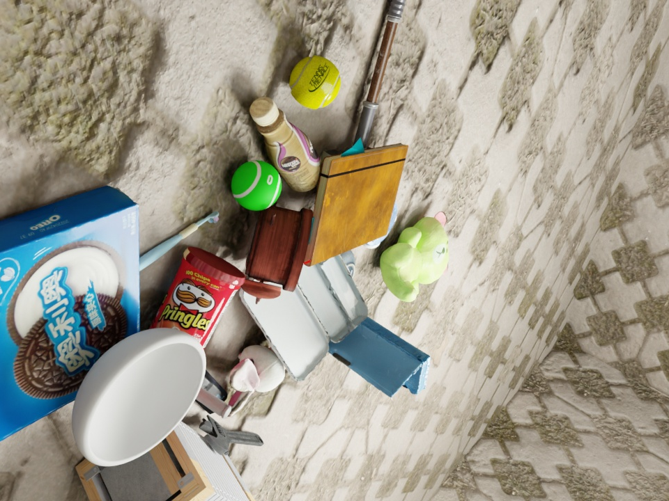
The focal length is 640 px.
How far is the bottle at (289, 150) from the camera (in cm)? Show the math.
Endpoints: (253, 100), (315, 187)
Real size ≈ 14.0 cm
Size in pixels = √((315 - 253)² + (187 - 100)²) = 107 px
Distance = focal length · real size / size in pixels = 640 · 14.0 / 107 = 83.7 cm
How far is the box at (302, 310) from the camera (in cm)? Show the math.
Endpoints: (241, 290), (300, 380)
Real size ≈ 17.5 cm
Size in pixels = √((300 - 241)² + (380 - 290)²) = 108 px
Distance = focal length · real size / size in pixels = 640 · 17.5 / 108 = 103.7 cm
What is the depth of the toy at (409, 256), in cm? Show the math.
Endpoints: (381, 275), (446, 218)
Real size ≈ 17.5 cm
Size in pixels = √((446 - 381)² + (275 - 218)²) = 86 px
Distance = focal length · real size / size in pixels = 640 · 17.5 / 86 = 130.2 cm
